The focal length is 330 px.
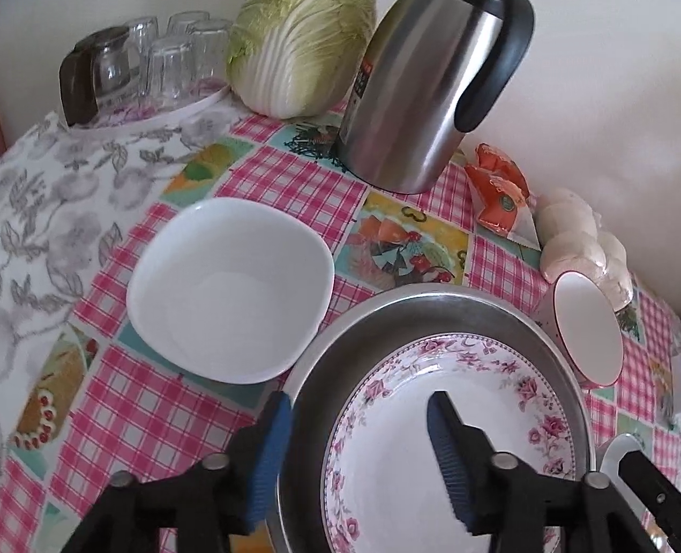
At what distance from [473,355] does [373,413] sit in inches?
3.04

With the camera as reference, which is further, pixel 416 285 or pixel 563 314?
pixel 563 314

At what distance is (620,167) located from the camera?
14.32 inches

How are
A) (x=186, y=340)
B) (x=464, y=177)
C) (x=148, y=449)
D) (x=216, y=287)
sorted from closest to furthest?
(x=148, y=449) → (x=186, y=340) → (x=216, y=287) → (x=464, y=177)

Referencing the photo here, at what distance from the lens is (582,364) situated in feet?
0.698

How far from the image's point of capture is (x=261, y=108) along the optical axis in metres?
0.333

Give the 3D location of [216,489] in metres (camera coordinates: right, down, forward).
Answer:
(-0.031, 0.050, 0.063)

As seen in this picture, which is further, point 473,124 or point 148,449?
point 473,124

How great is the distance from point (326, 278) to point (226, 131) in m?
0.255

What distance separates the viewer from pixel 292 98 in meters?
0.315

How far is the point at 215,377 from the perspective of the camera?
14.3cm

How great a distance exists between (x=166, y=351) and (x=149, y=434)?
7.5 centimetres

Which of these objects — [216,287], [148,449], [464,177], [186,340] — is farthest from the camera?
[464,177]

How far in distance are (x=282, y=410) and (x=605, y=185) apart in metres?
0.580

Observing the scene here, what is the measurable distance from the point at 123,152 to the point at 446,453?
15.38 inches

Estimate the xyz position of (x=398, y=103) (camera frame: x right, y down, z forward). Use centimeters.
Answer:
(5.0, -15.9, 26.7)

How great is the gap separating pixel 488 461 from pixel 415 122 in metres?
0.284

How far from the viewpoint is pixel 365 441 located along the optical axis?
166 mm

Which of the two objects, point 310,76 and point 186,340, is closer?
point 186,340

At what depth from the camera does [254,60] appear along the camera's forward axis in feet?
0.908

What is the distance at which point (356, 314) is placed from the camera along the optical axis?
179 millimetres

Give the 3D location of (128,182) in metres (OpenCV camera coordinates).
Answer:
(-0.208, -0.098, 0.267)

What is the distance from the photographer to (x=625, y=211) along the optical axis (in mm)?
410
